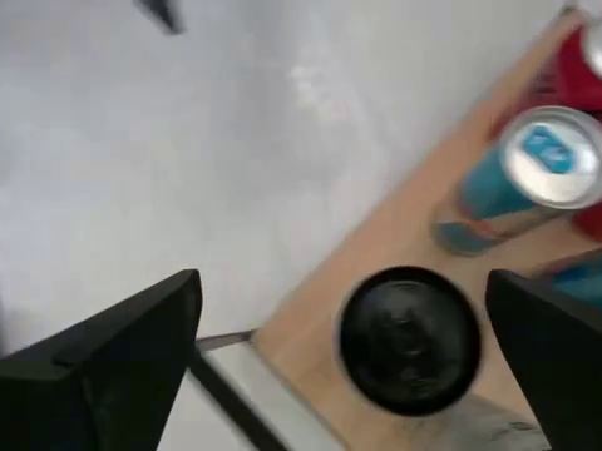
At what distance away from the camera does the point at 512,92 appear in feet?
1.09

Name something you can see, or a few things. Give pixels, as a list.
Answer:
- dark-topped can (408, 338)

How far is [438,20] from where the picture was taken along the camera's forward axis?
411 mm

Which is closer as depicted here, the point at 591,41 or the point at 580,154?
the point at 580,154

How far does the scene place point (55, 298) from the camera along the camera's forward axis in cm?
36.7

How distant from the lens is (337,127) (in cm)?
39.0

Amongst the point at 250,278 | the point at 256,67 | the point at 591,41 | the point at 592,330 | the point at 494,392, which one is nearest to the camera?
the point at 592,330

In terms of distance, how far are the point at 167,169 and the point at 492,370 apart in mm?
321

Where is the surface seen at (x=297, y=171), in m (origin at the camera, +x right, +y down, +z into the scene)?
(-0.003, -0.051, 0.381)

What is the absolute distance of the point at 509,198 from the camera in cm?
19.7

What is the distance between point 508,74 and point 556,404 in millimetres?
323

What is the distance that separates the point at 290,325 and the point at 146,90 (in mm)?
278

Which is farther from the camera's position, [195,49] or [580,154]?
[195,49]

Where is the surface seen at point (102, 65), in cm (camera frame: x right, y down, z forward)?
(-20.4, -16.5, 42.3)

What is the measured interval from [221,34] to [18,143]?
0.23 meters

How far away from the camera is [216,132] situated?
0.40 metres

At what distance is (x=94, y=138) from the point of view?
0.40 metres

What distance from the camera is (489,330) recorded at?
290mm
